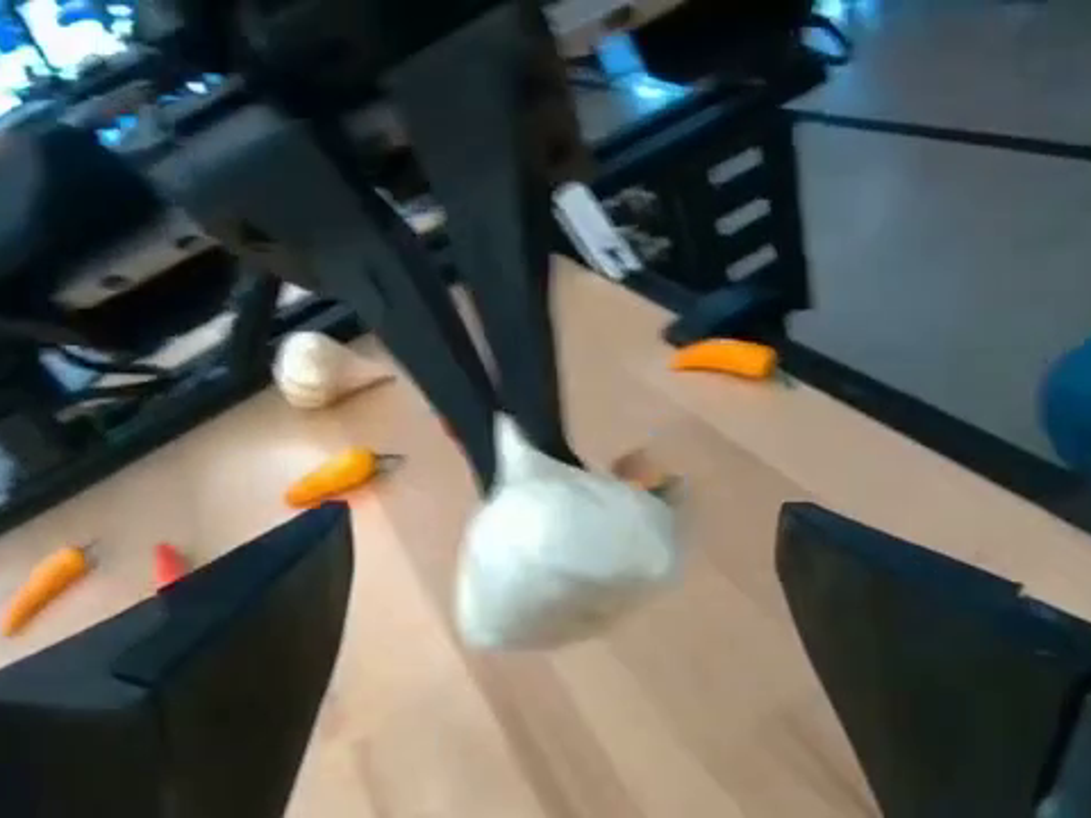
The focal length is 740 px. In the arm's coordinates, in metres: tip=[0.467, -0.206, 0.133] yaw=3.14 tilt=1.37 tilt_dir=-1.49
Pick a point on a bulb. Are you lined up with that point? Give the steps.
Bulb: pixel (558, 546)
Spot straight below the gripper: (576, 544)
Gap right in the image ≈ -0.002 m
Gap up in the image ≈ -0.001 m
Image right, in the arm's axes = (cos(yaw), sin(yaw)) = (cos(3.14), sin(3.14)) = (-1.000, 0.002)
Image up, in the arm's axes = (-sin(yaw), cos(yaw)) = (-0.002, -1.000)
Move = gap right × image right + gap up × image up = -0.002 × (-1.000, 0.002) + (-0.001) × (-0.002, -1.000) = (0.002, 0.001) m
Target = tip + move = (0.467, -0.206) + (0.002, 0.001) = (0.469, -0.205) m
Distance to move = √(0.002² + 0.001²) = 0.002 m
Lined up (within 0.02 m)? 0.002 < 0.02, so yes
